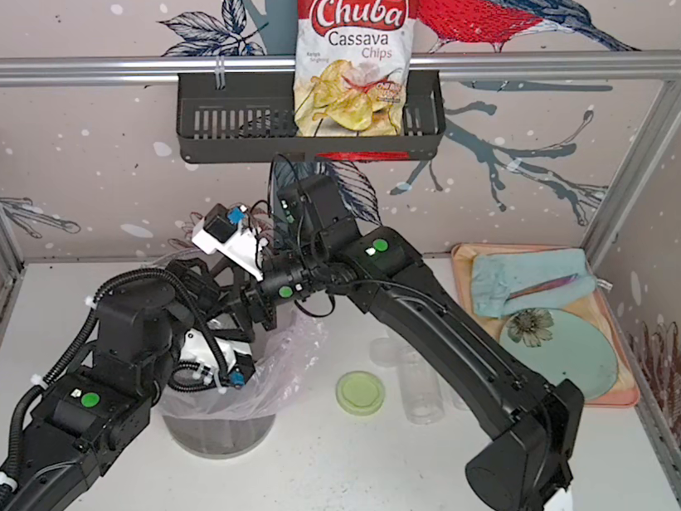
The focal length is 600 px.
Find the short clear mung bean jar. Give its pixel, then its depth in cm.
(422, 386), 101.2 cm
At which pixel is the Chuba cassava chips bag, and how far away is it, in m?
(356, 22), 0.857 m
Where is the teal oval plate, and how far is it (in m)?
(562, 343), 1.086 m
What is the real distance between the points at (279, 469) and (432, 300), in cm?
47.0
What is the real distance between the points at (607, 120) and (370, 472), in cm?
73.9
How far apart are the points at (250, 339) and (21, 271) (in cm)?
76.2
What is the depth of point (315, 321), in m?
0.842
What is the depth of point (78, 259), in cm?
128.0
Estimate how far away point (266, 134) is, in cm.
108.9
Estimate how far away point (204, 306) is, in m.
0.667
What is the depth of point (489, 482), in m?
0.582
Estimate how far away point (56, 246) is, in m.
1.263
